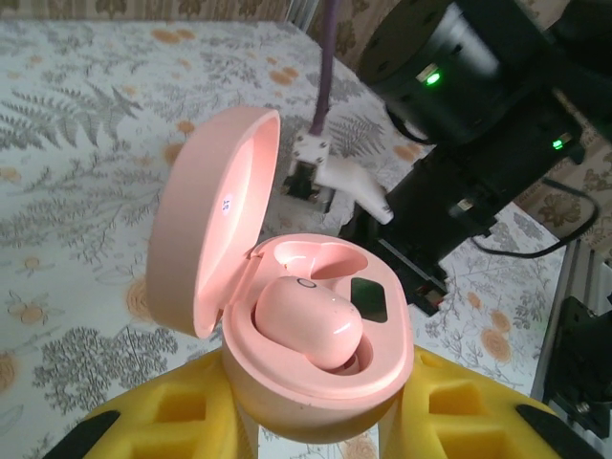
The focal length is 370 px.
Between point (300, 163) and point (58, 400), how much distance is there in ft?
0.676

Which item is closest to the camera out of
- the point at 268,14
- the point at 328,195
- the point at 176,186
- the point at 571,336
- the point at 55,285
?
the point at 176,186

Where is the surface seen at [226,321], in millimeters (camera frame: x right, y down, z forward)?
(-16, 18, 72)

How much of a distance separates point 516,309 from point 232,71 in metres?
0.522

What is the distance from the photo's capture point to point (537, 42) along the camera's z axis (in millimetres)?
165

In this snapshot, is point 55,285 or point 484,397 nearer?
point 484,397

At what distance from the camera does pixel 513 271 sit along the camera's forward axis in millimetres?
525

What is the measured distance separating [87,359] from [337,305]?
9.62 inches

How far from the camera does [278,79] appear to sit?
608 mm

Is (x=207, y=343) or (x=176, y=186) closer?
(x=176, y=186)

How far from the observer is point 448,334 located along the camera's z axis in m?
0.395

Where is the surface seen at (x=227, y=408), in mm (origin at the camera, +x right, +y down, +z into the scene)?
(-14, 30, 63)

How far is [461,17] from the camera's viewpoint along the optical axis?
15.5 cm

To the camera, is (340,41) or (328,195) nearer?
(328,195)

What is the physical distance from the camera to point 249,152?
3.71 inches

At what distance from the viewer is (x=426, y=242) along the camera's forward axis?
23.1cm

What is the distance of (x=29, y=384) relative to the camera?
8.84 inches

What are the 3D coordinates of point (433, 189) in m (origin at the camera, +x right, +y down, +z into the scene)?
(0.074, -0.024, 0.221)

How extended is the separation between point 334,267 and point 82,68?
0.466 m

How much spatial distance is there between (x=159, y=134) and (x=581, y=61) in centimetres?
37.9

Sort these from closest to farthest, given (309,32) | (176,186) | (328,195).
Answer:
(176,186)
(328,195)
(309,32)

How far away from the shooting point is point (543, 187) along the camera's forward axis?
687 millimetres

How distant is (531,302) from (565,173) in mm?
303
